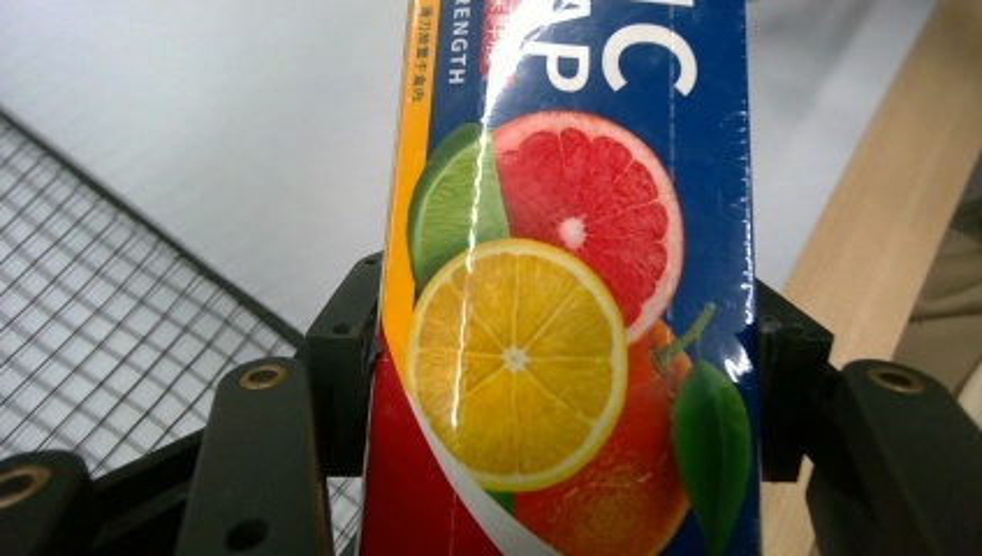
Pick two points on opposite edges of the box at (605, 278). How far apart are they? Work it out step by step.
Physical size ≈ 5.4 cm
Edges: (383, 278), (751, 278)
Size in the image = 751 - 383 = 368 px
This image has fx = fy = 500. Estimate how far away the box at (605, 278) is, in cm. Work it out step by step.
Distance = focal length * physical size / size in the image = 500 * 5.4 / 368 = 7.3 cm
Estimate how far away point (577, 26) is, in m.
0.082
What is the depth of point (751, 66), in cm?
30.2
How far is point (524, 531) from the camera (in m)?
0.068
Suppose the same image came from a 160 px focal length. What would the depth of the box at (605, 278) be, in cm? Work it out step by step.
Distance = focal length * physical size / size in the image = 160 * 5.4 / 368 = 2.3 cm
